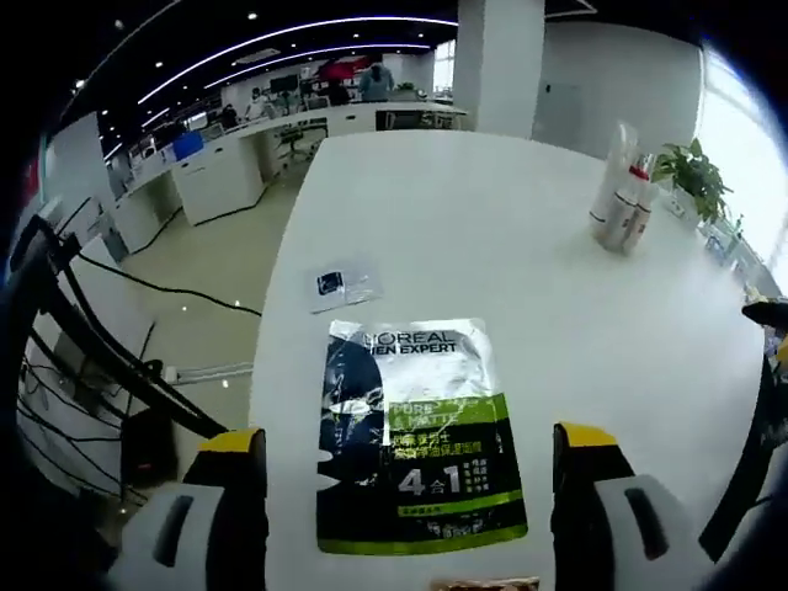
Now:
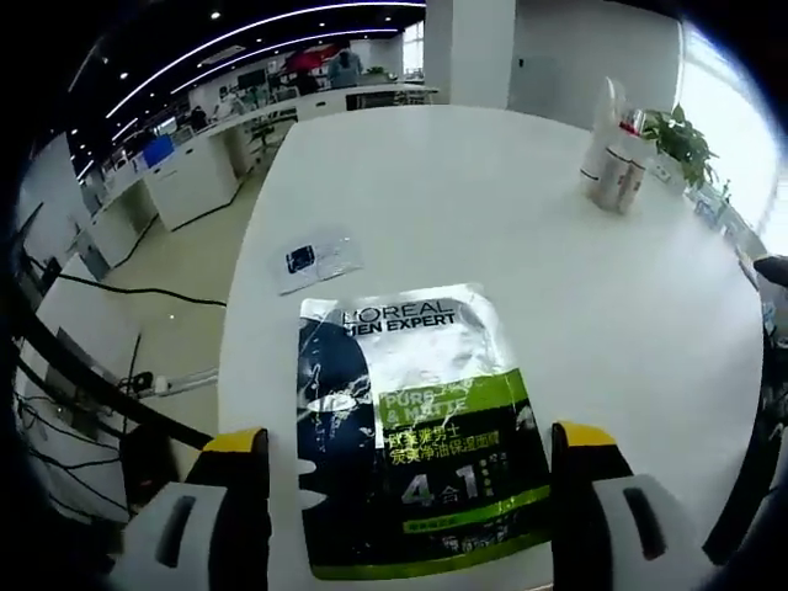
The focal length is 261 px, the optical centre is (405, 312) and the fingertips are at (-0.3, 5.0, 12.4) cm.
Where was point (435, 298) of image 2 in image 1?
[441, 329]
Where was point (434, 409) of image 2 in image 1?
[431, 419]
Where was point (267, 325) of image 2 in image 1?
[299, 338]
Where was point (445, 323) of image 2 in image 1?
[447, 351]
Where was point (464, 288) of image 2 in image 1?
[467, 323]
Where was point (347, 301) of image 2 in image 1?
[369, 325]
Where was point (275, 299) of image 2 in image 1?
[307, 316]
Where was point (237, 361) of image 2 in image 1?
[270, 363]
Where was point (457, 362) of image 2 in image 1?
[454, 384]
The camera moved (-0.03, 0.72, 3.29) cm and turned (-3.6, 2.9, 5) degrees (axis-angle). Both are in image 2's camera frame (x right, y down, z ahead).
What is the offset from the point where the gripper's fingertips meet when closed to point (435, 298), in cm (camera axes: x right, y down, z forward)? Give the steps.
Same point in image 1: (441, 329)
Lens distortion: small
Without the rotation = (441, 329) rotated by (3.6, -2.9, -5) degrees = (428, 310)
Parallax in y = 310 - 298 = 12 px
Pixels from centre = 310 - 312 = -2 px
Depth = (focal length * move down - pixels from centre * move ahead) / parallax = (261 * 0.72 - (-2) * 3.29) / 12 = (187.92 - (-6.58)) / 12 = 194.5 / 12 = 16.2 cm
Right of the camera = (x - centre x) * depth / focal length = (435 - 405) * 16.2 / 261 = 1.9 cm
Down from the camera = (y - centre y) * depth / focal length = (298 - 312) * 16.2 / 261 = -0.9 cm
From the fingertips = (right, down, depth) - fingertips = (1.9, -0.9, 16.2) - (-0.3, 5.0, 12.4) = (2.2, -5.9, 3.8) cm
Would closing now pinch that exact spot? no
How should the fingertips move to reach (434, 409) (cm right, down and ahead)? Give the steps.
Same point in image 1: (431, 419)
Lens distortion: too large to triangulate
Depth by eye: about 11.8 cm
Right of the camera: about 1.3 cm
Down from the camera: about 4.6 cm
From the fingertips = (right, down, depth) - fingertips = (1.3, 4.6, 11.8) - (-0.3, 5.0, 12.4) = (1.6, -0.4, -0.6) cm
Would closing now pinch that exact spot? yes
